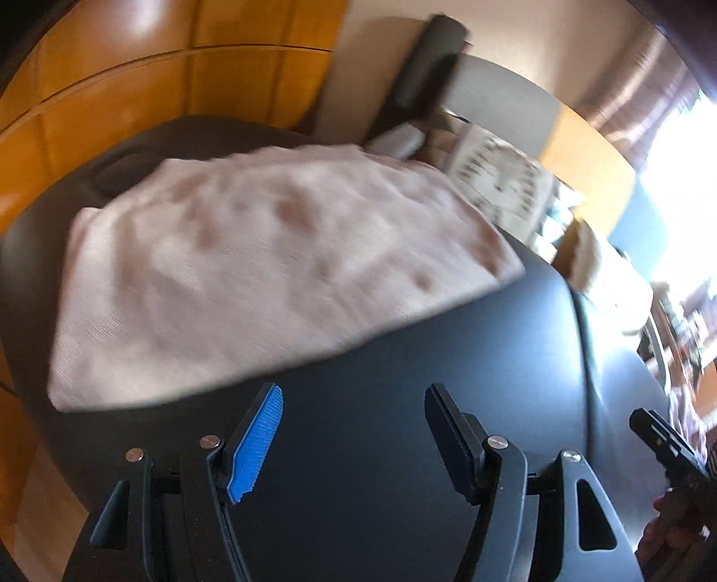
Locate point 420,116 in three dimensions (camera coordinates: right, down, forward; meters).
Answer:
(0.237, -0.666, 0.752)

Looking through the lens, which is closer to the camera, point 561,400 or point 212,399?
point 212,399

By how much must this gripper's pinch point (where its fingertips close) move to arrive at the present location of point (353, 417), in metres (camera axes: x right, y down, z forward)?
(0.002, 0.030, 0.027)

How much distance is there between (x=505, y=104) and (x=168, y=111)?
965 mm

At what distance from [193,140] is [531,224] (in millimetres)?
846

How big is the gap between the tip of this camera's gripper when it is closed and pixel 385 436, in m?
0.054

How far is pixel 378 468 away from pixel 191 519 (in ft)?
0.407

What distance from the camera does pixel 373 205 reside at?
24.1 cm

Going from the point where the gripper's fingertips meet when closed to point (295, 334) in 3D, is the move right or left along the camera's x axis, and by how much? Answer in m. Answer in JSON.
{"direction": "left", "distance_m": 0.035}

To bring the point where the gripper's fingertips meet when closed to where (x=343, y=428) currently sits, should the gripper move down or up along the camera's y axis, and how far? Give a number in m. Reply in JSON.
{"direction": "down", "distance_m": 0.035}

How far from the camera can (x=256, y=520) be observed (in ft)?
0.354

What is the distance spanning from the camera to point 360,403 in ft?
0.539

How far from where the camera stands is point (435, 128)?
0.677 metres

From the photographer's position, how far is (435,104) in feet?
2.279

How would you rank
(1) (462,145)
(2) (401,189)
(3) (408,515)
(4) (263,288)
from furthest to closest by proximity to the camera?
(1) (462,145) → (2) (401,189) → (4) (263,288) → (3) (408,515)

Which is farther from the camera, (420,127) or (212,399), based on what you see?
(420,127)

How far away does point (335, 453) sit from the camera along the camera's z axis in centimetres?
14.3

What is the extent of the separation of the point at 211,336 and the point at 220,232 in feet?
0.275

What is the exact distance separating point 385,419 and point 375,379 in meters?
0.028

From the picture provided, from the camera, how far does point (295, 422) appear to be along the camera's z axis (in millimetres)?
148

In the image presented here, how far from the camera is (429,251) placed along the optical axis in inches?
9.53

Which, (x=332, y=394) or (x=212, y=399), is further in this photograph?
(x=332, y=394)

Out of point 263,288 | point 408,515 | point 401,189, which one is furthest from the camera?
point 401,189

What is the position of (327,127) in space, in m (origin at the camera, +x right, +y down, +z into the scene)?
(-0.107, -0.844, 1.062)

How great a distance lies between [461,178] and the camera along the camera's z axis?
2.189ft

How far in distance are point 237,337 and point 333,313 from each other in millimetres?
65

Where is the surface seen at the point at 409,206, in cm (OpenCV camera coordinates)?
(5.9, -10.4, 25.7)
